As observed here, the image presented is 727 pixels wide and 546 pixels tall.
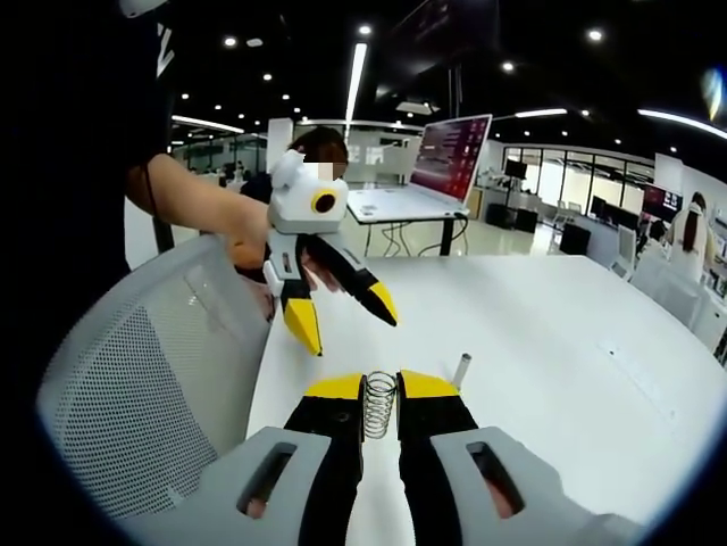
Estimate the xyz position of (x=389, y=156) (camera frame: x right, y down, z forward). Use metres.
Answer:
(0.382, -2.617, 5.200)

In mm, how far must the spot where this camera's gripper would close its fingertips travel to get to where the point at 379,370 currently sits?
169

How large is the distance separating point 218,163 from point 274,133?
1.566 meters

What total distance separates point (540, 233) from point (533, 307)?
5269 millimetres

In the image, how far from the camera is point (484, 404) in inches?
9.09

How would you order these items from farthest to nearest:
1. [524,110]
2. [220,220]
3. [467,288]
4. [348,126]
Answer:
[348,126], [524,110], [467,288], [220,220]

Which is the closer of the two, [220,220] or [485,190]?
[220,220]

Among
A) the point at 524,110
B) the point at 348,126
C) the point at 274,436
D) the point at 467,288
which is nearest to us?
the point at 274,436

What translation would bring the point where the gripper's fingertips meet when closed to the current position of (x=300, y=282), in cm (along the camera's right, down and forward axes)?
(-6.9, -4.9, 8.4)

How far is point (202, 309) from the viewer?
23.6 cm

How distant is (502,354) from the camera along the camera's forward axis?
1.016 feet

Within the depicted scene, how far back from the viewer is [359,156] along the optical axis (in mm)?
5246

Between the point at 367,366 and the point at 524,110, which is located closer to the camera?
the point at 367,366

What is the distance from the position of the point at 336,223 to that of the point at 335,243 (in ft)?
0.076

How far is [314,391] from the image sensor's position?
0.279 ft

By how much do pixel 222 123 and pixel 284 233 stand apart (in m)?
6.378

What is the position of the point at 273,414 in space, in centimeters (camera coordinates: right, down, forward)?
(-10.8, 15.8, 21.0)

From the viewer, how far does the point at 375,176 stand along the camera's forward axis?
17.441 ft

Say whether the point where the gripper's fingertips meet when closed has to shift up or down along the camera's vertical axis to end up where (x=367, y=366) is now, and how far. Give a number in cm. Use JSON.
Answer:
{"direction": "down", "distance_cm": 6.4}

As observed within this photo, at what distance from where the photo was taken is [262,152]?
4964 millimetres

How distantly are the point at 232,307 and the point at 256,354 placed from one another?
0.074 meters

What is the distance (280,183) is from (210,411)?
25.2 cm

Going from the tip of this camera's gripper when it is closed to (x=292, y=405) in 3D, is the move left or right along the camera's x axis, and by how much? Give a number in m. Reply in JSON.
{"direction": "left", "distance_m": 0.093}

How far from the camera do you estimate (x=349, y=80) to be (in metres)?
3.543

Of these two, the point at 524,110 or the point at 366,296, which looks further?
the point at 524,110

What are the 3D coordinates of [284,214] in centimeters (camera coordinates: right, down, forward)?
(-8.7, -5.3, 22.3)

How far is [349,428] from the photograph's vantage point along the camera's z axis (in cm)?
6.5
